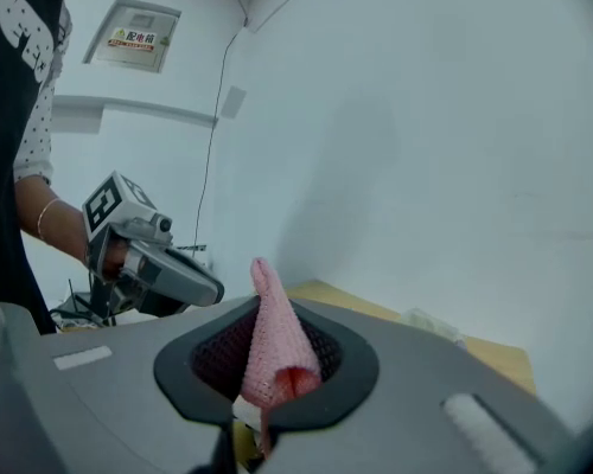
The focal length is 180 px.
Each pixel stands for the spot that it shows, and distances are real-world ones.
What is the direct line distance between point (x=409, y=264) and point (x=221, y=78)? Tell me briefly.
=> About 132.3 centimetres apart.
Point (x=409, y=264) or point (x=299, y=207), farther from camera? Answer in a sentence.
=> Point (x=299, y=207) is deeper.
Say whether point (x=384, y=165) is located less than 57 centimetres from the camera that shot this. (yes/no)
=> yes
Looking at this photo, what's the depth of point (x=326, y=132)? Answer in a sentence.
=> I'd say 51.0 centimetres.
Kindly provide the distance between point (x=289, y=62) and point (x=384, y=165). Tell me briefly.
=> Estimated: 63.5 centimetres.
Which is nearest the camera out of point (x=289, y=62) and point (x=221, y=78)? Tell me briefly.
=> Point (x=289, y=62), it seems.
the depth at point (x=150, y=64)? Tell me briefly.
=> Roughly 50.7 centimetres.
